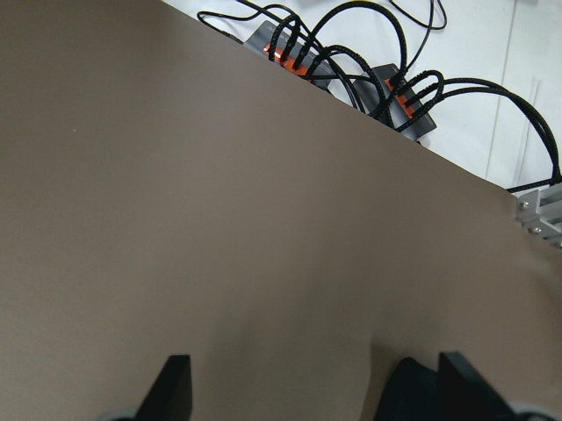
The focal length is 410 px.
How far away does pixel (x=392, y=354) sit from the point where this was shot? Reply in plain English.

Seen from the camera, pixel (x=392, y=354) lies at a depth of 31.1 cm.

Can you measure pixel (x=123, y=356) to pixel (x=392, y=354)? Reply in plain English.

The straight-line distance between pixel (x=123, y=356) and pixel (x=392, y=354) is 19.3 cm.

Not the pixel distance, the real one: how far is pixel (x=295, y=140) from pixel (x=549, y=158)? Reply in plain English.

The actual distance between pixel (x=295, y=140) and pixel (x=549, y=158) is close to 40.1 cm.

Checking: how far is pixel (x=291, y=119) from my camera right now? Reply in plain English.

The depth of pixel (x=291, y=119) is 33.9 cm.

